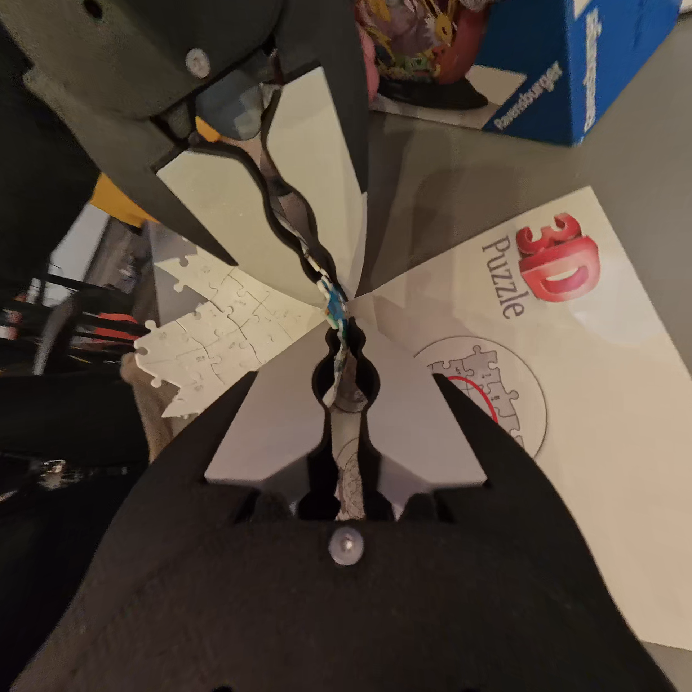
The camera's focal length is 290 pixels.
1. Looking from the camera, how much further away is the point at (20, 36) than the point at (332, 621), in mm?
My estimate is 30 mm.
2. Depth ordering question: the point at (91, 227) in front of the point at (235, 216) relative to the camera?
No.
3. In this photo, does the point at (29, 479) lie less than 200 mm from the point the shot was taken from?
No.
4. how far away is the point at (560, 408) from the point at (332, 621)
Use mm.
About 107 mm apart.
